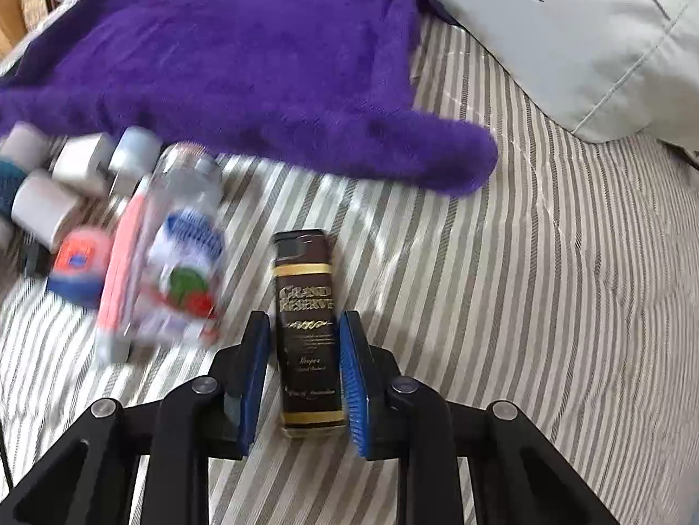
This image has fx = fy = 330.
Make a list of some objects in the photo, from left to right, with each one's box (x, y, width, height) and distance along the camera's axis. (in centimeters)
1. pink tube: [97, 194, 50, 138], 10.5 cm
2. clear plastic bottle: [126, 143, 99, 201], 11.0 cm

